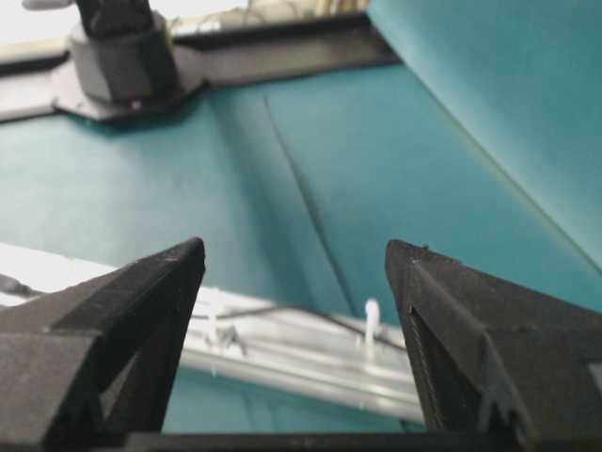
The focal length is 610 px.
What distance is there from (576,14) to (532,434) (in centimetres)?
55.6

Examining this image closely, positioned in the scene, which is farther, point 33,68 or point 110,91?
point 33,68

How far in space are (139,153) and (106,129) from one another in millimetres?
72

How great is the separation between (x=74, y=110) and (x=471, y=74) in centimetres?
47.2

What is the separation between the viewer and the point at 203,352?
46.1 cm

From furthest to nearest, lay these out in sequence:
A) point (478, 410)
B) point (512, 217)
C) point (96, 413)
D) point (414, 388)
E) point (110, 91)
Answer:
point (110, 91)
point (512, 217)
point (414, 388)
point (478, 410)
point (96, 413)

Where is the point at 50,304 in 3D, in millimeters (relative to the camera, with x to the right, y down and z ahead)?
(-43, 12, 106)

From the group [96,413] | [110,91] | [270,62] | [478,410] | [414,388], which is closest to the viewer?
[96,413]

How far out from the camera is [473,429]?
113mm

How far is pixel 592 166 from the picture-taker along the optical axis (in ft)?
1.784

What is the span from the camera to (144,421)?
12.5cm

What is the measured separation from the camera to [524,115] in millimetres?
622

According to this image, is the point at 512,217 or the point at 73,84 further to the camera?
the point at 73,84

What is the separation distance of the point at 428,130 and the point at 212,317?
1.240 feet

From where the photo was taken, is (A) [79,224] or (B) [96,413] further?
(A) [79,224]

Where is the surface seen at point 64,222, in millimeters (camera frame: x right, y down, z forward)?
(-233, -12, 612)

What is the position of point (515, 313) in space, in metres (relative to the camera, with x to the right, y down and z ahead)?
(0.036, 0.013, 0.102)

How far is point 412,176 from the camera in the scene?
648 millimetres

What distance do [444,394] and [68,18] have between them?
3.698ft

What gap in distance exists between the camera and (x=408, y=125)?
0.723 m

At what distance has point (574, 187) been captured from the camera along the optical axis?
56.6cm

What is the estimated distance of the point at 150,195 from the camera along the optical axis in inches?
25.18
